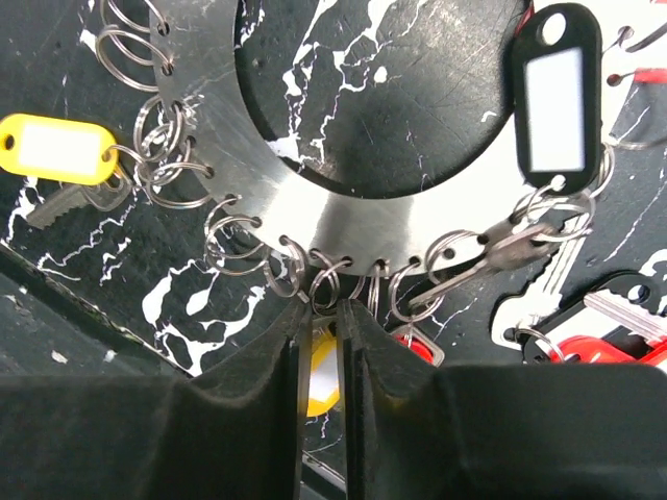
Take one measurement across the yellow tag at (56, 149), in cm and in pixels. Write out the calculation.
True size ≈ 2.2 cm
Opposite edges: (53, 179), (61, 120)
Apparent size = √((61 − 53)² + (179 − 120)²) = 60 px
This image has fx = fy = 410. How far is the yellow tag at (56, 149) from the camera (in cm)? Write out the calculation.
Depth = focal length × true size / apparent size = 410 × 2.2 / 60 = 15.0 cm
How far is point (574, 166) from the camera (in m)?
0.11
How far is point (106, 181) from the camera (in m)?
0.15
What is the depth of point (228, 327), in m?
0.17
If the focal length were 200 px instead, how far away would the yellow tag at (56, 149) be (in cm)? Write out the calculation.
Depth = focal length × true size / apparent size = 200 × 2.2 / 60 = 7.3 cm
